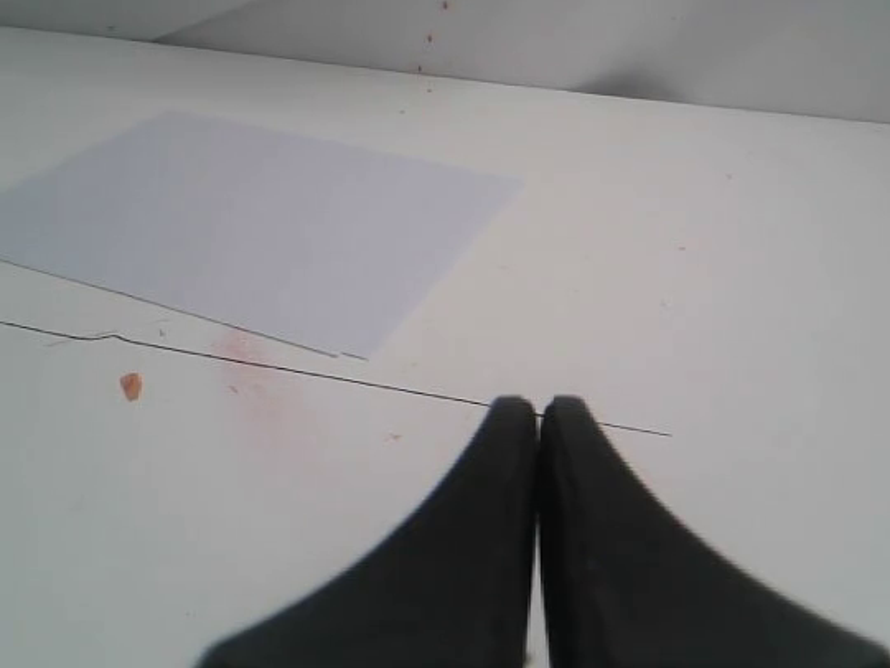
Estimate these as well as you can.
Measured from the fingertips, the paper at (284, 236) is 41.1 cm away.
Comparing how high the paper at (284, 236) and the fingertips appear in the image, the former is higher.
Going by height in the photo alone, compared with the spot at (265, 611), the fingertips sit higher.
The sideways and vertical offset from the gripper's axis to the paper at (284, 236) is 14.5 cm to the left and 8.1 cm down.
